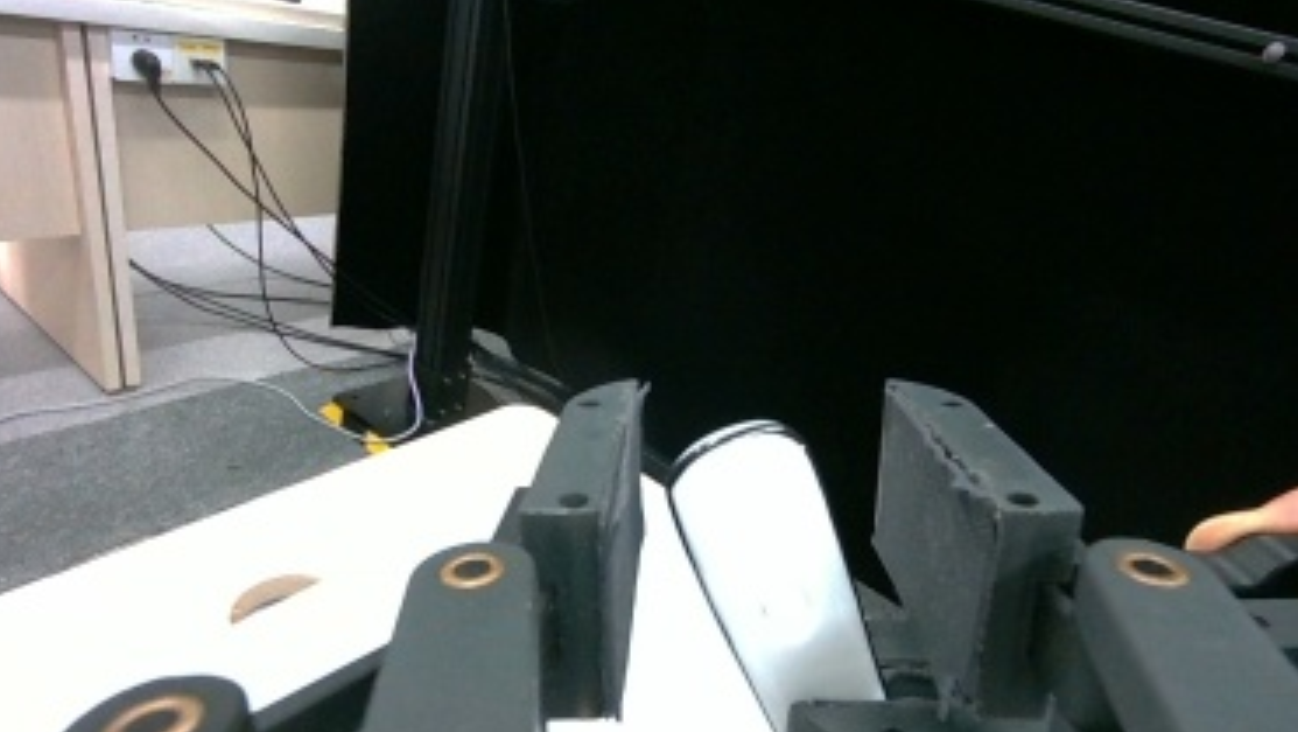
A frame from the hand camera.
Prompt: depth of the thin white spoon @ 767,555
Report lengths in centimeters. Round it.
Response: 9

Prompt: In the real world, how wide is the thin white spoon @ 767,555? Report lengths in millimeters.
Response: 16

